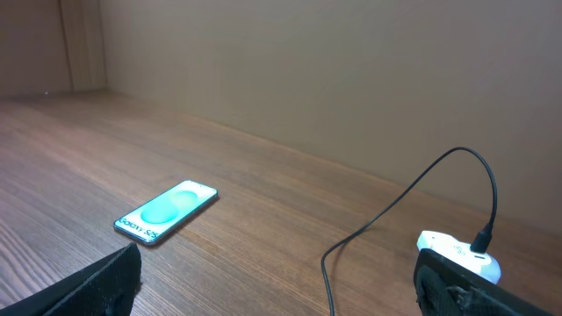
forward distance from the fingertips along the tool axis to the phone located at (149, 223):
22.6 cm
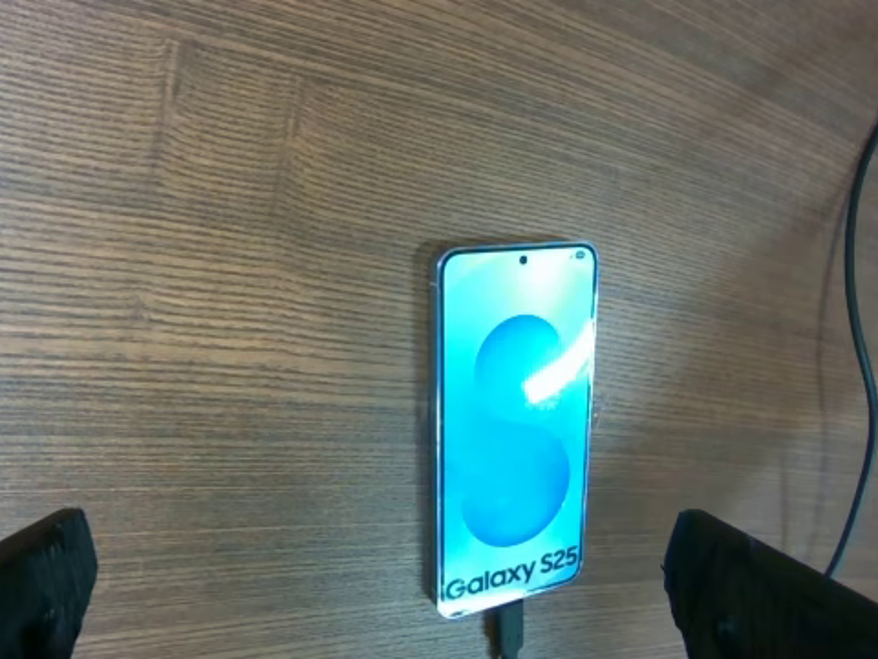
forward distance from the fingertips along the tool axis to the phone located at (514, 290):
13.1 cm
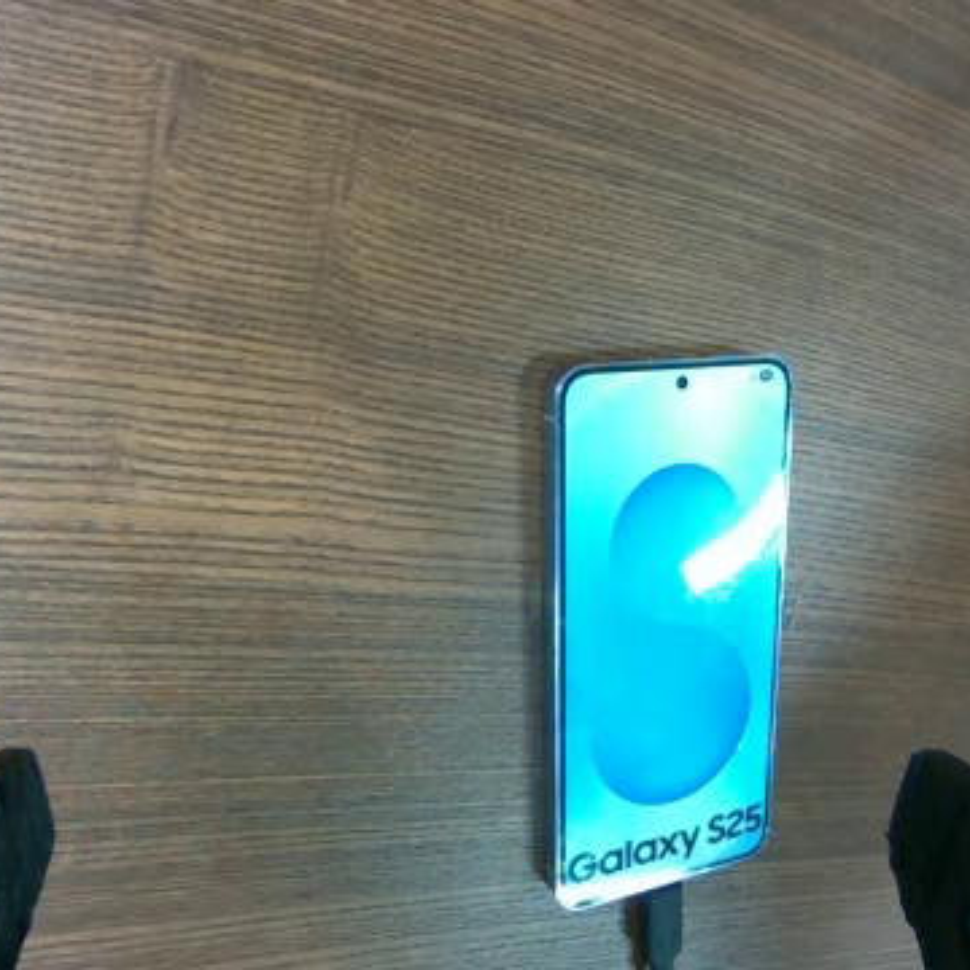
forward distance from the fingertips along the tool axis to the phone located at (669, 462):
12.9 cm
